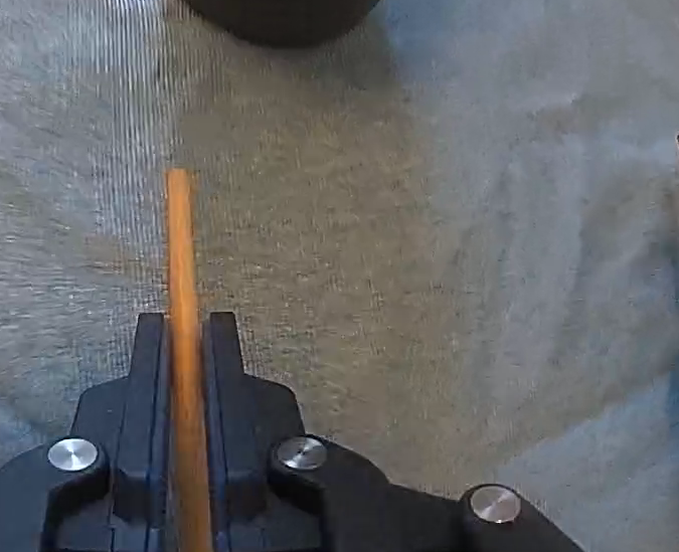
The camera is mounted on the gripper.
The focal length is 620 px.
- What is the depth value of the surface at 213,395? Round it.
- 10 cm.
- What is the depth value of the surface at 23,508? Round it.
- 7 cm.
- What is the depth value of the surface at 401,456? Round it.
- 16 cm.
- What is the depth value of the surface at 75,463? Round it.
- 8 cm.
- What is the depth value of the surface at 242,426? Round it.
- 9 cm.
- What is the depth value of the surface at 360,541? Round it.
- 7 cm.
